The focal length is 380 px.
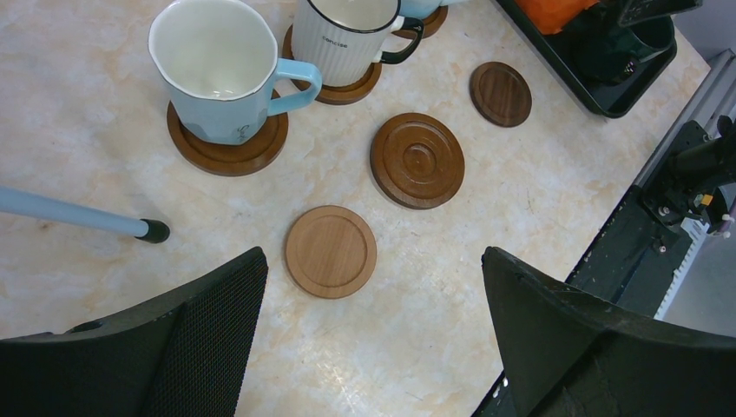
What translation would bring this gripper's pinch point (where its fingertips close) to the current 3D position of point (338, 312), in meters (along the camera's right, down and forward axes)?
(-0.034, 0.080, 0.208)

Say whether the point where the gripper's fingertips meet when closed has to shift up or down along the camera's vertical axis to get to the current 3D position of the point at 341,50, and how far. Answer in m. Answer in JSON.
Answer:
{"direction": "up", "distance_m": 0.160}

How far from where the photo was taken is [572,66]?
52.4cm

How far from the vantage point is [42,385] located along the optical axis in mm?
51

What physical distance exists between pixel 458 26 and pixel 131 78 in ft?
1.257

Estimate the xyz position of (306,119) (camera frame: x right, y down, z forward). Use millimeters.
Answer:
(-71, -93, 393)

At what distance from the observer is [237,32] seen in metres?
0.285

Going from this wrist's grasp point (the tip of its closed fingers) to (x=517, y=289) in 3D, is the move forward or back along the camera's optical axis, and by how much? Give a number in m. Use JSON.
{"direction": "back", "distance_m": 0.035}

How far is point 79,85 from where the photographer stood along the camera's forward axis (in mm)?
334

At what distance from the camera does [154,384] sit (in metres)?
0.072

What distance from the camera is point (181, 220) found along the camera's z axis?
1.098ft

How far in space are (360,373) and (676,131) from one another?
587 millimetres

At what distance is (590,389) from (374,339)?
0.302m

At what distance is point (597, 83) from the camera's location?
1.750ft

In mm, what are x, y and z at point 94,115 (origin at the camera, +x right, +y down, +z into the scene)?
(-251, -84, 332)

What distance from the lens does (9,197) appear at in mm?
196

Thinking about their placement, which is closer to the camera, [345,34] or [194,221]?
[345,34]

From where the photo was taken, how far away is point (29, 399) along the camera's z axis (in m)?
0.050

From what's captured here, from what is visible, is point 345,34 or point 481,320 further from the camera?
point 481,320

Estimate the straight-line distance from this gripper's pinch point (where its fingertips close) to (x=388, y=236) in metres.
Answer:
0.242

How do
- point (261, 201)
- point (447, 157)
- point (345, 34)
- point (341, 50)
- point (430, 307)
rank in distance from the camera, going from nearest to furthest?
point (345, 34) < point (341, 50) < point (261, 201) < point (430, 307) < point (447, 157)

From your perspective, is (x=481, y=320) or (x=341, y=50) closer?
(x=341, y=50)

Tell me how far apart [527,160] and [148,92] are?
424mm

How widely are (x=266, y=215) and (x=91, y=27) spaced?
0.241m

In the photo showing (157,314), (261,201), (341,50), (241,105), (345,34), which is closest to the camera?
(157,314)

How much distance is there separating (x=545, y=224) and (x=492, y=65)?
21.3 centimetres

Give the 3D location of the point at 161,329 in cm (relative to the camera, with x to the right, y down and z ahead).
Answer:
(-4.2, 2.4, 7.4)
